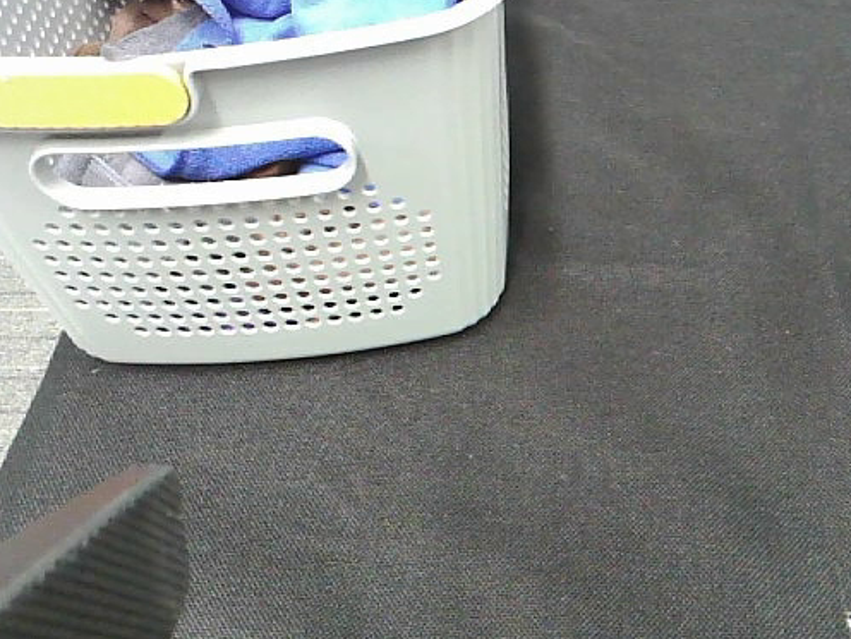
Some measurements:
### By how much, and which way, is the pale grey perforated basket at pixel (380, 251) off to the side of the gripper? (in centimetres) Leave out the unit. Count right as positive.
-6

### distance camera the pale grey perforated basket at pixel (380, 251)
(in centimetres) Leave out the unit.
39

